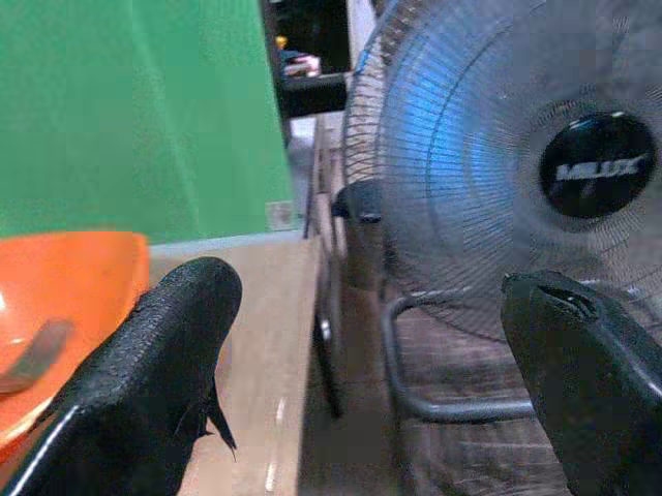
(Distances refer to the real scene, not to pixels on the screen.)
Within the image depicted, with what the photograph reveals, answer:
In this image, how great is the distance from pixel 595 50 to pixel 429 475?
1.466ft

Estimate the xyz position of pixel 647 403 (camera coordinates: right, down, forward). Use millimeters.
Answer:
(44, 22, 59)

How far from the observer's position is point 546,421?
0.264 ft

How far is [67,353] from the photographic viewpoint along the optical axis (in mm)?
229

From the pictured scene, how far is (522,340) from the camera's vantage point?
9.0 cm

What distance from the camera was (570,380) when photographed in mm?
73

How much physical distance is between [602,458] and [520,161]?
0.309 metres

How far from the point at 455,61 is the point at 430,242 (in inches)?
6.21

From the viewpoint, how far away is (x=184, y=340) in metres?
0.071

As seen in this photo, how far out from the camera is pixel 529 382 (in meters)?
0.088

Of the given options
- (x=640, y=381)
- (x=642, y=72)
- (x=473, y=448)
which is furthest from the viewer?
(x=473, y=448)

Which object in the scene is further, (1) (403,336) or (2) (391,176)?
(1) (403,336)

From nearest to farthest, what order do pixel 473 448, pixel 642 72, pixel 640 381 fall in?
pixel 640 381 → pixel 642 72 → pixel 473 448

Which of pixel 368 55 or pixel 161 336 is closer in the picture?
pixel 161 336

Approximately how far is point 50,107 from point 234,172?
0.437 ft

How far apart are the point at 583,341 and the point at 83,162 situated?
1.139ft

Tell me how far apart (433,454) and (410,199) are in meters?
0.292

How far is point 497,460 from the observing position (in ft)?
1.502

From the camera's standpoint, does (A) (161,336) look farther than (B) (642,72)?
No

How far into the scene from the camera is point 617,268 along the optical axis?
15.13 inches

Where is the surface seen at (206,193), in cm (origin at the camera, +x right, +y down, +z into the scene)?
(-9.8, -4.2, 32.2)

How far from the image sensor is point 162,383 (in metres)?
0.064

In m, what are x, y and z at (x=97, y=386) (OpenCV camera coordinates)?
(-0.032, 0.019, 0.057)
